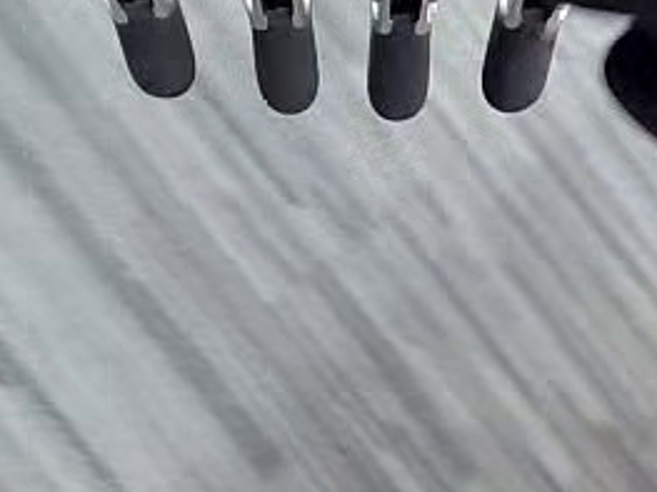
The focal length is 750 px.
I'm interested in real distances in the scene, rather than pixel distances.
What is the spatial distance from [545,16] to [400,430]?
0.709 metres

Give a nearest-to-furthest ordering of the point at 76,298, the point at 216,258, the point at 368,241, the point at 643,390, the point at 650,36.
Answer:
the point at 650,36, the point at 76,298, the point at 216,258, the point at 368,241, the point at 643,390

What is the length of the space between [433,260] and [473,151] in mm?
211

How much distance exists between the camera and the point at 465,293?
92.0 centimetres

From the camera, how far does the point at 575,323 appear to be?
1013mm

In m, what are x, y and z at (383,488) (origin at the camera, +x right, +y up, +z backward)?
(0.056, -0.241, -0.753)

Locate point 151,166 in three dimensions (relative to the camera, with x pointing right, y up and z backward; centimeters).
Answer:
(-17.4, 8.0, -75.6)

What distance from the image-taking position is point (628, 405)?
1.003 metres

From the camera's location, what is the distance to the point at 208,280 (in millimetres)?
739

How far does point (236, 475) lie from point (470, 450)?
0.285 m

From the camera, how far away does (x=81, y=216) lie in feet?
2.287

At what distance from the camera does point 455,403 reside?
846mm

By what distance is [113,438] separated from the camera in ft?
2.089

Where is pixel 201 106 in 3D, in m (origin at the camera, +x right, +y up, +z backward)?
(-0.135, 0.151, -0.816)

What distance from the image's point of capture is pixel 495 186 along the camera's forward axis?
1.037 meters

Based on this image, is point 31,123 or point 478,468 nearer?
point 31,123

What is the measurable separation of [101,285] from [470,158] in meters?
0.550

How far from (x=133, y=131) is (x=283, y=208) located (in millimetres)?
173

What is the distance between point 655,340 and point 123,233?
2.597 feet

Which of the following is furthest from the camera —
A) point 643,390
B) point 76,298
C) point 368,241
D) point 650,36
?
point 643,390

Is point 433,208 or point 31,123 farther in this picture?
point 433,208

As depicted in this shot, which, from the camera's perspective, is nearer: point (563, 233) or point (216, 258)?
point (216, 258)

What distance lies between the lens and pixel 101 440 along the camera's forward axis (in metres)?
0.631
